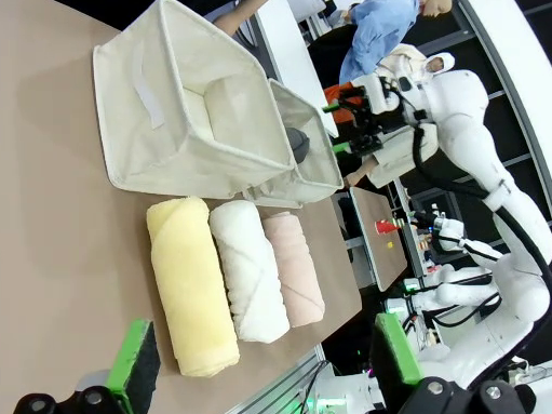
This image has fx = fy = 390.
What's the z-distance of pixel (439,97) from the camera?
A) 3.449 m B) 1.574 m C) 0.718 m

C

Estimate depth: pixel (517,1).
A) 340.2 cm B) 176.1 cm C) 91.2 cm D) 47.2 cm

A

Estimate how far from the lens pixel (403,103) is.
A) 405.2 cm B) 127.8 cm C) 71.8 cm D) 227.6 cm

C

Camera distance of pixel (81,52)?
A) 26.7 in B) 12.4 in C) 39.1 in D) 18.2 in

D

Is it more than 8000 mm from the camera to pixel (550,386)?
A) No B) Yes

A

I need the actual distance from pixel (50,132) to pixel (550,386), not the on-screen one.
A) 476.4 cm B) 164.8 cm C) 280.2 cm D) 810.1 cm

A

